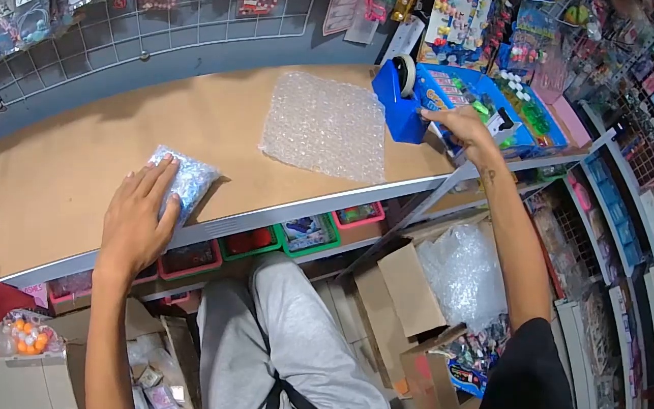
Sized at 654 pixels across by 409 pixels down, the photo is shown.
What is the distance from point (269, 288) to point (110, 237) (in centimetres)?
33.7

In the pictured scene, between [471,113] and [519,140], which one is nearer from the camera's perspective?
[471,113]

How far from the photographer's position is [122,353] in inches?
10.39

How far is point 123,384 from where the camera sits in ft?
0.827

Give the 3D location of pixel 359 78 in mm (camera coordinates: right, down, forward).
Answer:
(71, -258, 602)

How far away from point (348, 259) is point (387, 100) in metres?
0.580

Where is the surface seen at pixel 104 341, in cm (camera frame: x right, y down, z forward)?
(-23.4, 13.9, 24.5)

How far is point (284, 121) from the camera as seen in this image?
1.643ft

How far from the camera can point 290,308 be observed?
550 mm

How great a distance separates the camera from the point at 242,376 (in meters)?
0.466

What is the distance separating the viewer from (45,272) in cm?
30.1

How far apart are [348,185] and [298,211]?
0.086 meters

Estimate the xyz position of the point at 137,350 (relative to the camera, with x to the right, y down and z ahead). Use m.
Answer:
(-0.626, 0.474, 0.815)

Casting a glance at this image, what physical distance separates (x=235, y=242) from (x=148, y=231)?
34.7 centimetres

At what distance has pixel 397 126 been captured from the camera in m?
0.543

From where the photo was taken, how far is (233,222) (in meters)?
0.421

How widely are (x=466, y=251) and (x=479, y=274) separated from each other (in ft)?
0.200

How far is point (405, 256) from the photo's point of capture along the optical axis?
2.256 feet

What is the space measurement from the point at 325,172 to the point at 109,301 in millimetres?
342

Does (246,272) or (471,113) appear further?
(246,272)
